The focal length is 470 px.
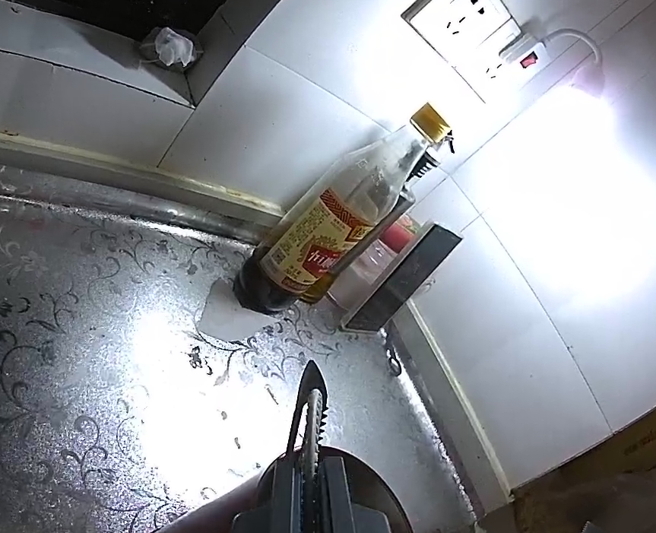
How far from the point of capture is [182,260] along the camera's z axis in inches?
16.44

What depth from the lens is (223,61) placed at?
0.350 metres

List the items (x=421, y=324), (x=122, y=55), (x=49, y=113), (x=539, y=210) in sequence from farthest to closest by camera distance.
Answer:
(x=421, y=324)
(x=539, y=210)
(x=122, y=55)
(x=49, y=113)

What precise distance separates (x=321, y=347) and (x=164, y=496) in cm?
25.1

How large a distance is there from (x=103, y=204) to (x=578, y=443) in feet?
1.720

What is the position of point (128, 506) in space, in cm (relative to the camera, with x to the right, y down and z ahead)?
(-11.8, 13.8, 23.1)

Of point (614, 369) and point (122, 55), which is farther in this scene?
point (614, 369)

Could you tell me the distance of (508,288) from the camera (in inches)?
20.19

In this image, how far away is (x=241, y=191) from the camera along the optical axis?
1.521 feet

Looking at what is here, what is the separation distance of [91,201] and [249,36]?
0.621ft

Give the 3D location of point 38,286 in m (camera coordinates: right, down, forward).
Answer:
(-0.205, 0.006, 0.288)

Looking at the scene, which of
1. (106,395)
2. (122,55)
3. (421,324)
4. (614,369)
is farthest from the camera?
(421,324)

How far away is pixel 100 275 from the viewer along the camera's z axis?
0.336m

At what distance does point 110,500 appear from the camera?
226 mm

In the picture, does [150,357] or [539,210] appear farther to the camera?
[539,210]

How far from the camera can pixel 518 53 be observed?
41.2cm

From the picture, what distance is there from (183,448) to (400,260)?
29.4cm

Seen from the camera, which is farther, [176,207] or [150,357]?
[176,207]

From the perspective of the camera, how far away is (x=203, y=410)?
322 millimetres

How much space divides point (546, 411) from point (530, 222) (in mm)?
215

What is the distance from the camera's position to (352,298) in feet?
1.738

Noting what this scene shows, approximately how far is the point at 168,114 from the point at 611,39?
51.7 cm

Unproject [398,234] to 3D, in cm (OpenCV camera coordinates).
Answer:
(7.8, -3.6, 51.4)
